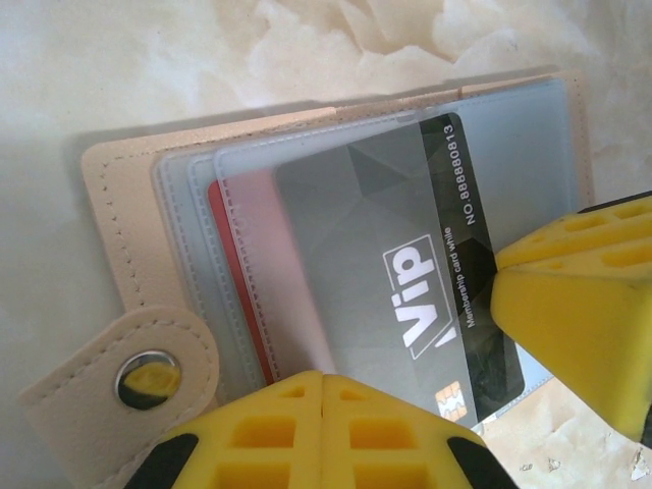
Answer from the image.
Which side of the dark grey card at pixel 408,275, left or right from the camera's view, can a gripper come in from sideways with no risk of bumping the flat red card at pixel 239,275?

right

Someone meant to say 'the left one' of the metal stud at pixel 148,372 and the dark grey card at pixel 408,275, as the camera sees them, but said 'the right one' by mistake. Which did they intend, the dark grey card at pixel 408,275 or the metal stud at pixel 148,372?

the metal stud

If we cropped this photo down to only its left half, would the metal stud at pixel 148,372 still be in it?

yes

